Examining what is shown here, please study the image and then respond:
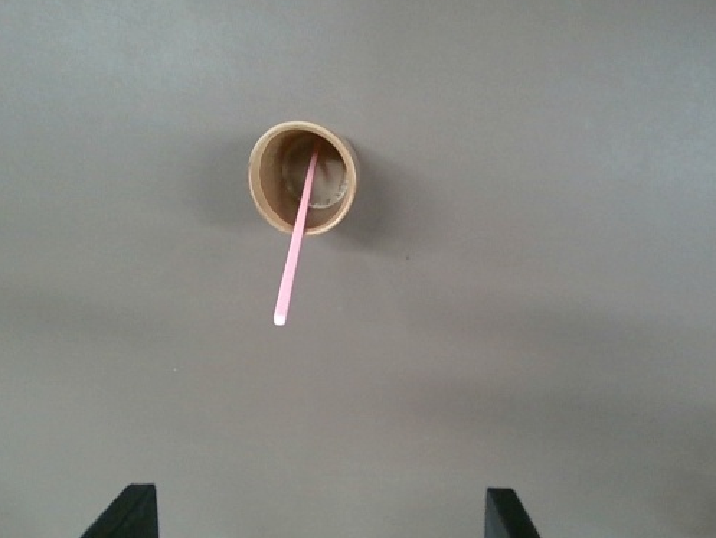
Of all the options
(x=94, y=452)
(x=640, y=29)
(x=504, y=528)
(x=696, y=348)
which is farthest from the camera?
(x=94, y=452)

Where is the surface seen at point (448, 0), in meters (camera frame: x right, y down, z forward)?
(0.081, -0.237, 0.505)

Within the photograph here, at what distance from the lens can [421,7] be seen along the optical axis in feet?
1.66

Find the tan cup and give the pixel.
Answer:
[298, 175]

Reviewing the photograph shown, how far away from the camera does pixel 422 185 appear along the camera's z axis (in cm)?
53.8

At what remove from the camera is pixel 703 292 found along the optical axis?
21.65 inches

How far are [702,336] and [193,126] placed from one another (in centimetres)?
54.7

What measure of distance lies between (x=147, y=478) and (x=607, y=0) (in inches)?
26.23

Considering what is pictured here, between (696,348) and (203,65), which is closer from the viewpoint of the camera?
(203,65)

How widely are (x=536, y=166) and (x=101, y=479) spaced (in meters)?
0.57

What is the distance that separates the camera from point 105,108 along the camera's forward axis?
1.749ft

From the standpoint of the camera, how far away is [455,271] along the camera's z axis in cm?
55.4

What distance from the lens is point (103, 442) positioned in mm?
605

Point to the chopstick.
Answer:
(294,257)

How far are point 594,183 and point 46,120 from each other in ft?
1.72

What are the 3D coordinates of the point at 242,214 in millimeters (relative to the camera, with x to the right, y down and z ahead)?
(-112, -53, 550)

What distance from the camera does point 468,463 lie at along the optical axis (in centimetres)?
59.7

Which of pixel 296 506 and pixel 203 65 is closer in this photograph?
pixel 203 65

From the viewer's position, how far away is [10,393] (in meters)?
0.60
